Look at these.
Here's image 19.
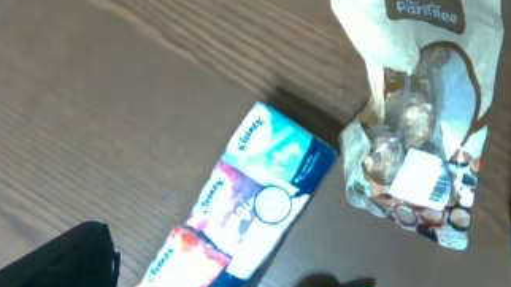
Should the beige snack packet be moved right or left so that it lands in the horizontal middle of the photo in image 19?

left

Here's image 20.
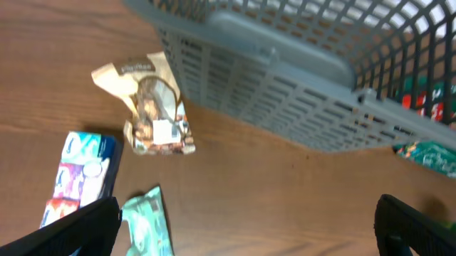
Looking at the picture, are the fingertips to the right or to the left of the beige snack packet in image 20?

right

